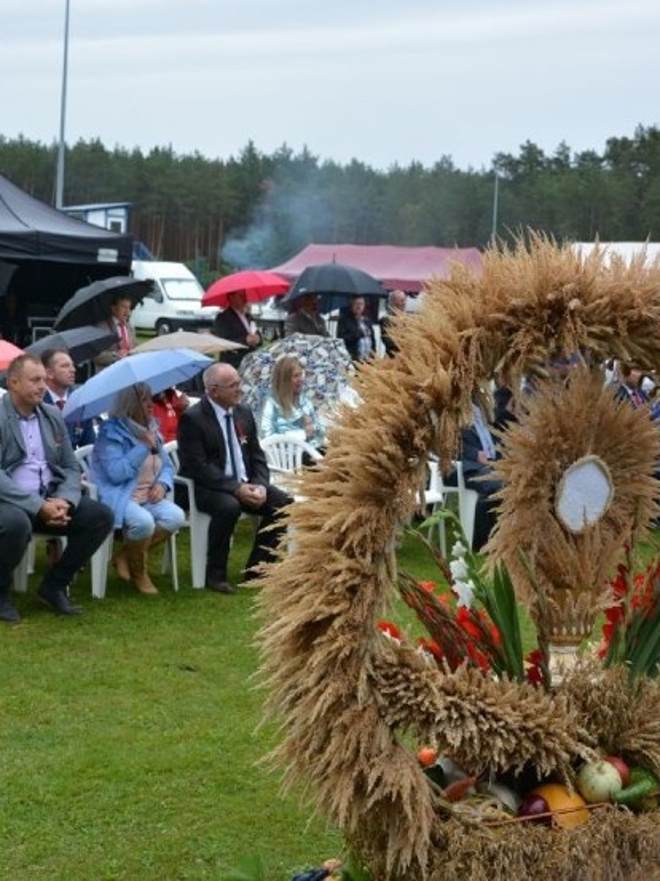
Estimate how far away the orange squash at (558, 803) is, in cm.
326.6
